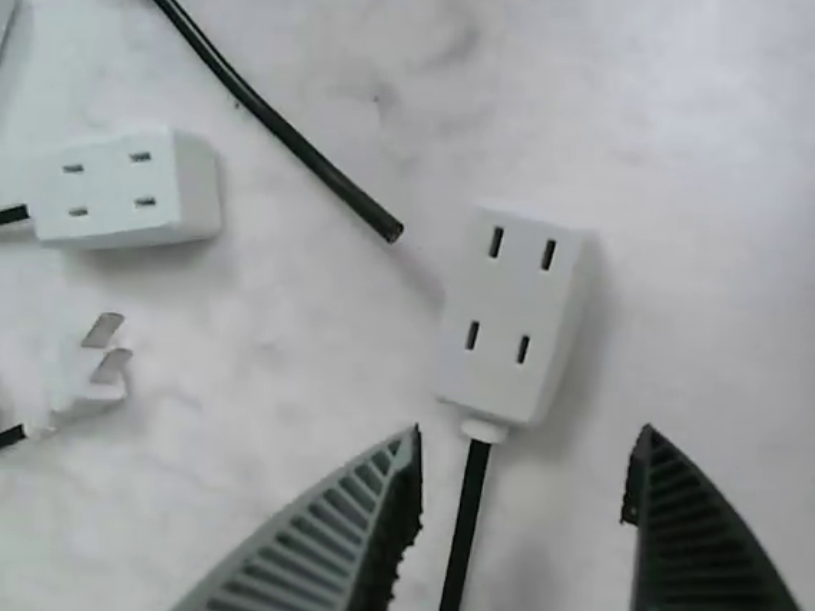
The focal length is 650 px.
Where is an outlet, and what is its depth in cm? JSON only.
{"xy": [514, 329], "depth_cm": 14.3}
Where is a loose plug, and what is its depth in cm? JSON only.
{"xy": [89, 369], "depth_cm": 16.9}
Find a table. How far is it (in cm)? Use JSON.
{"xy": [758, 158], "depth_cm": 13.1}
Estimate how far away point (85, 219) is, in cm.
16.1
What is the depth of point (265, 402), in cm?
16.4
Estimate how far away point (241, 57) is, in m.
0.15
